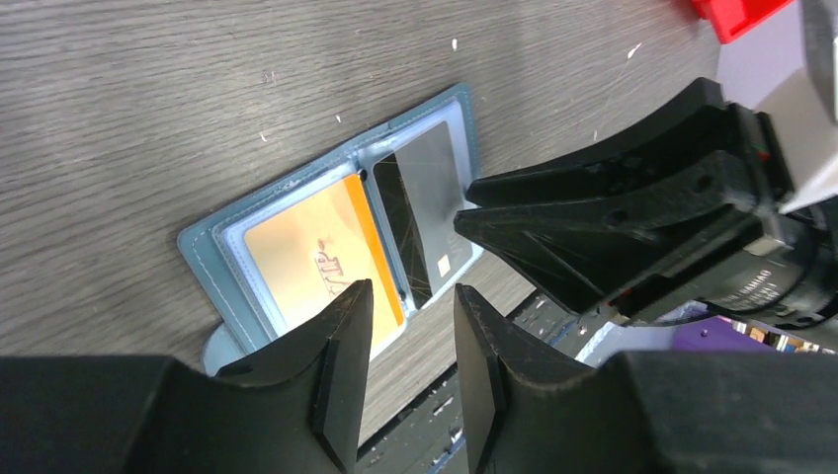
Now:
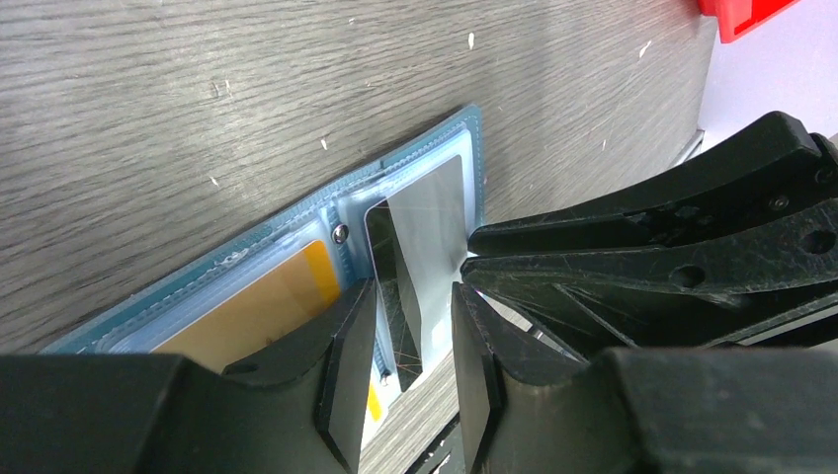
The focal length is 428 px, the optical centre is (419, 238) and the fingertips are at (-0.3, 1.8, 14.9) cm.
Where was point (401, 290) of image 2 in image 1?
[408, 225]
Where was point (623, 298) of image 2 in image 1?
[576, 241]
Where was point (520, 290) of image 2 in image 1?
[498, 237]
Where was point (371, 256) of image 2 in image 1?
[376, 202]
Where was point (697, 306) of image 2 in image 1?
[628, 245]
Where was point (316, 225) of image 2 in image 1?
[349, 165]
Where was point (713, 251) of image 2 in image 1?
[637, 198]
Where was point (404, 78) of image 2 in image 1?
[399, 72]
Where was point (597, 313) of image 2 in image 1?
[560, 256]
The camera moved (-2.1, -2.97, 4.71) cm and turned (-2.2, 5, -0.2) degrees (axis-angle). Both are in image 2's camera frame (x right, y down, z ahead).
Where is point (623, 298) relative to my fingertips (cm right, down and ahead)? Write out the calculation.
Match in image 1: (576, 241)
Lens distortion: small
Corrected for the turn = (576, 241) rotated by (2.2, -5, 0.2) degrees = (535, 225)
Shift in x = 535 - 623 = -88 px
Pixels from centre = 535 - 419 = 116 px
Depth = (focal length * move right - pixels from centre * move ahead) / shift = (428 * (-2.1) - 116 * 4.71) / (-88) = (-898.8 - 546.36) / (-88) = -1445.16 / (-88) = 16.4 cm
Right of the camera = (x - centre x) * depth / focal length = (623 - 419) * 16.4 / 428 = 7.8 cm
Down from the camera = (y - centre y) * depth / focal length = (298 - 238) * 16.4 / 428 = 2.3 cm
From the fingertips = (right, down, depth) - fingertips = (7.8, 2.3, 16.4) - (-0.3, 1.8, 14.9) = (8.1, 0.5, 1.5) cm
If I closed now, would that point be between the fingertips? no
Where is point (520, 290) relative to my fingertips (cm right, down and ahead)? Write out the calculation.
Match in image 1: (498, 237)
Lens distortion: small
Corrected for the turn = (498, 237) rotated by (2.2, -5, 0.2) degrees = (460, 221)
Shift in y = 221 - 290 = -69 px
Pixels from centre = 221 - 238 = -17 px
Depth = (focal length * move down - pixels from centre * move ahead) / shift = (428 * (-2.97) - (-17) * 4.71) / (-69) = (-1271.16 - (-80.07)) / (-69) = -1191.09 / (-69) = 17.3 cm
Right of the camera = (x - centre x) * depth / focal length = (520 - 419) * 17.3 / 428 = 4.1 cm
Down from the camera = (y - centre y) * depth / focal length = (290 - 238) * 17.3 / 428 = 2.1 cm
From the fingertips = (right, down, depth) - fingertips = (4.1, 2.1, 17.3) - (-0.3, 1.8, 14.9) = (4.4, 0.3, 2.4) cm
If I closed now, would that point be between the fingertips? no
